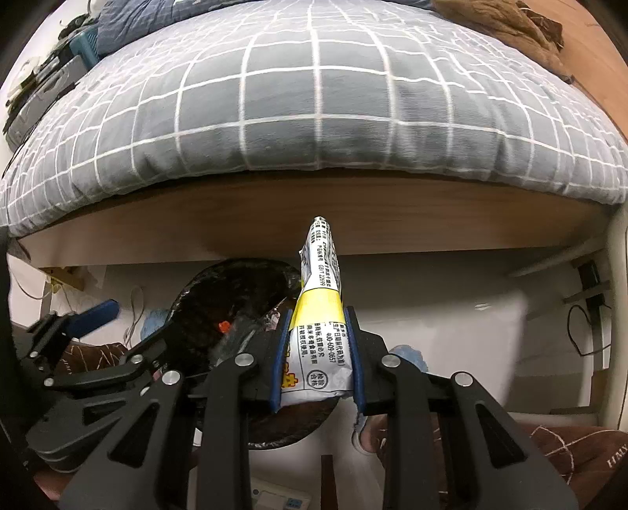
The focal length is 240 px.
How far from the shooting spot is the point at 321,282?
0.10 m

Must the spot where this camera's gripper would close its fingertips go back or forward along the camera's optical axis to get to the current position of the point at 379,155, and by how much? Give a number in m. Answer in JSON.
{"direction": "forward", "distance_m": 0.025}

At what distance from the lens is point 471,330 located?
0.53m

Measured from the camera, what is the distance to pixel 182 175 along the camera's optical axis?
0.530 feet

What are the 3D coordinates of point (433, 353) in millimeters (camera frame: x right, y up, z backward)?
(282, -241, -518)

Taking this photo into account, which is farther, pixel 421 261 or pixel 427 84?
pixel 421 261

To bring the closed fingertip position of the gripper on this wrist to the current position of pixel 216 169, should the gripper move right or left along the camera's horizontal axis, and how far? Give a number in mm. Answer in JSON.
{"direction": "left", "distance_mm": 77}

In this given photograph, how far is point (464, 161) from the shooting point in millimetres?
153

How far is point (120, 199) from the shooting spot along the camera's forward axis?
198 millimetres

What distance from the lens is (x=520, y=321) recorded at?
0.53 meters

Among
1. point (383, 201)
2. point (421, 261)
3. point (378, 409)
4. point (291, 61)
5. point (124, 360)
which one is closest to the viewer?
point (378, 409)

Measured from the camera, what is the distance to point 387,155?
0.505 feet

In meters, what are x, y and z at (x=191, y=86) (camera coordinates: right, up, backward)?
(-0.092, 0.122, -0.124)

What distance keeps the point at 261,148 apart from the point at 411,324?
0.54 metres

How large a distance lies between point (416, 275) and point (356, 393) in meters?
0.58

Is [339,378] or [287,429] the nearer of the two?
[339,378]

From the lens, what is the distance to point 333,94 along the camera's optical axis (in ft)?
0.42

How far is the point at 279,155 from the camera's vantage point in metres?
0.15

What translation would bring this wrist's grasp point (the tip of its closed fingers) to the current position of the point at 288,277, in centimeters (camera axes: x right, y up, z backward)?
(-4.4, 0.6, -20.4)

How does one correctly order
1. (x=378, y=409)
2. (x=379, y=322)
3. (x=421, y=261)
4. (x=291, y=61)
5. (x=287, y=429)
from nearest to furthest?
(x=378, y=409)
(x=291, y=61)
(x=287, y=429)
(x=379, y=322)
(x=421, y=261)

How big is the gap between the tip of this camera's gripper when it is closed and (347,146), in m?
0.11

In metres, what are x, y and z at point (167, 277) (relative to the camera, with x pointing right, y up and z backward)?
(-0.445, -0.062, -0.609)

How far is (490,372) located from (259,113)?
74.8 centimetres

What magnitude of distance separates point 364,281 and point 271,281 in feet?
0.96

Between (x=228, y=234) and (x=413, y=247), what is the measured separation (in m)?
0.25

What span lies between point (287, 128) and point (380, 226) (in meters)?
0.17
